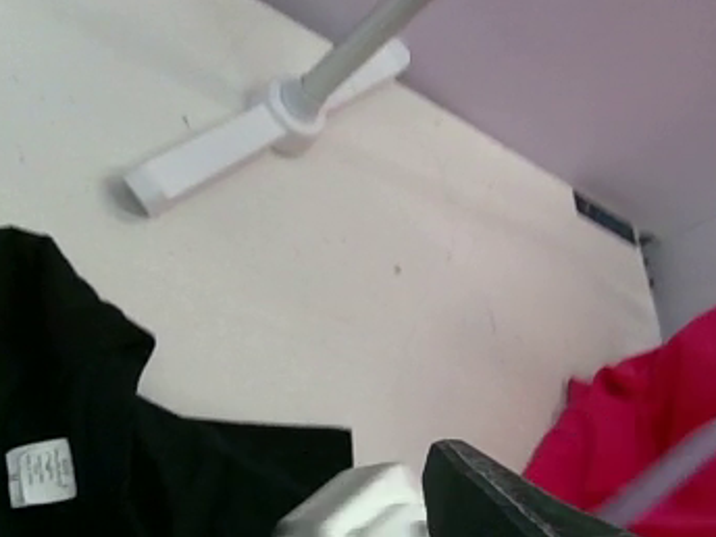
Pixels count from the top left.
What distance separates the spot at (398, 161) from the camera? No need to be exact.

75 cm

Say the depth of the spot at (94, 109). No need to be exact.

54 cm

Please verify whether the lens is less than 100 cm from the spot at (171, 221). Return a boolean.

true

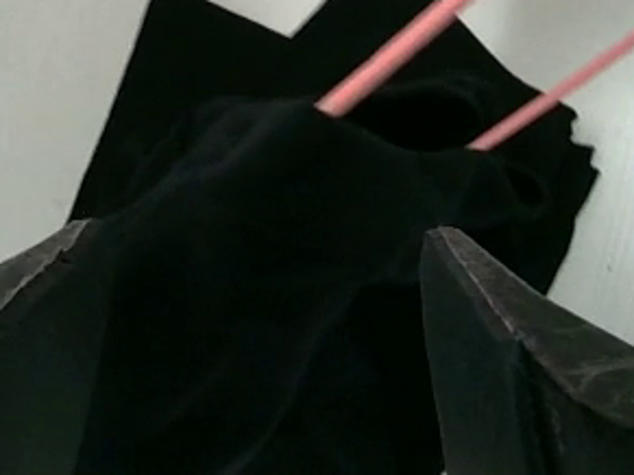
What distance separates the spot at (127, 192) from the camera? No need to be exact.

47 cm

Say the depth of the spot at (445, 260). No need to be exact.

13 cm

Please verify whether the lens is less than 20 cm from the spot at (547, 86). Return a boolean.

false

